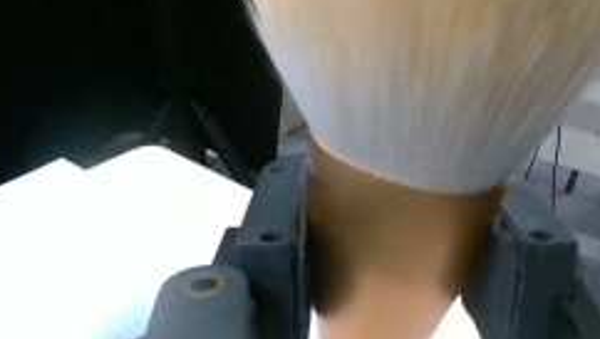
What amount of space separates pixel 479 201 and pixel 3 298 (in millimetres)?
405

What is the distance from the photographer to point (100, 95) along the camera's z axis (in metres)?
1.509

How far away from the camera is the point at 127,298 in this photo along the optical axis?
390 mm

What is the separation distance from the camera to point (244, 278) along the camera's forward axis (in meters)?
0.073

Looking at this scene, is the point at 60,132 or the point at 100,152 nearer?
the point at 60,132

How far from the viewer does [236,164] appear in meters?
1.546

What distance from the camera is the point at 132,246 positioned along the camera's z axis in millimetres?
439

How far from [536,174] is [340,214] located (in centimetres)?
155.0

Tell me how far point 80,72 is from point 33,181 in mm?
1004

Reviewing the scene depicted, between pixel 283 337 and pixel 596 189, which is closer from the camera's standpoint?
pixel 283 337

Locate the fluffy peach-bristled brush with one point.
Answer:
(442, 18)

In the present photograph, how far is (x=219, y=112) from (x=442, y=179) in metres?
1.510

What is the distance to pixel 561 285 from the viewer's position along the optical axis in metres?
0.073

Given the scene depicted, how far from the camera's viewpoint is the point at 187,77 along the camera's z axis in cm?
152.9

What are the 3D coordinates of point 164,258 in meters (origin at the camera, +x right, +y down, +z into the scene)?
(-0.103, 0.069, 0.424)

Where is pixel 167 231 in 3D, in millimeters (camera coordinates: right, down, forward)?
(-108, 51, 455)

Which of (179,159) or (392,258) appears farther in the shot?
(179,159)

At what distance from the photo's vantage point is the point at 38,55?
134.2 cm
